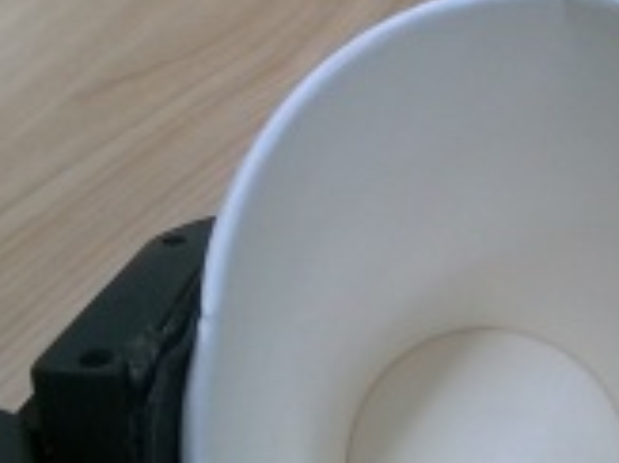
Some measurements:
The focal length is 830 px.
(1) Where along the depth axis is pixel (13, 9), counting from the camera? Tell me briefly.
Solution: Pixel (13, 9) has a depth from the camera of 24.5 cm.
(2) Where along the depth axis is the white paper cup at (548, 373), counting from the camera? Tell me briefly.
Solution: The white paper cup at (548, 373) has a depth from the camera of 14.0 cm.
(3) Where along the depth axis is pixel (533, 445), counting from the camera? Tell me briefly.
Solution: Pixel (533, 445) has a depth from the camera of 13.6 cm.
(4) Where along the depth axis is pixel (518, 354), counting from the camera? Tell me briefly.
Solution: Pixel (518, 354) has a depth from the camera of 14.4 cm.
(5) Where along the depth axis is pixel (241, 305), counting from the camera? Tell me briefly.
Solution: Pixel (241, 305) has a depth from the camera of 8.1 cm.
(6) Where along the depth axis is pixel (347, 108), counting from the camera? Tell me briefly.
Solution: Pixel (347, 108) has a depth from the camera of 8.7 cm.
